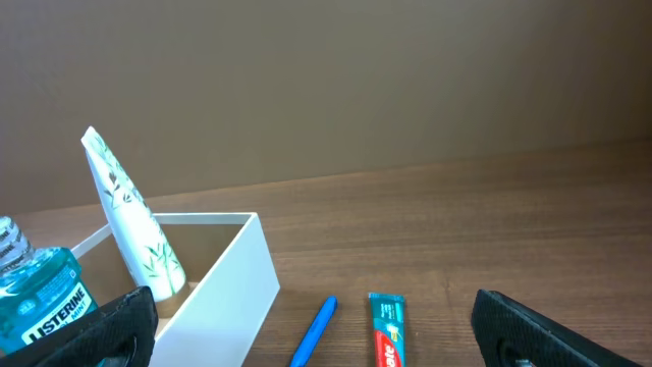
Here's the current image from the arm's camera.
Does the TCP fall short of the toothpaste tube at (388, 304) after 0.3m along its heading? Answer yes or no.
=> No.
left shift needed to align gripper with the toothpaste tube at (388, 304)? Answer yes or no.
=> No.
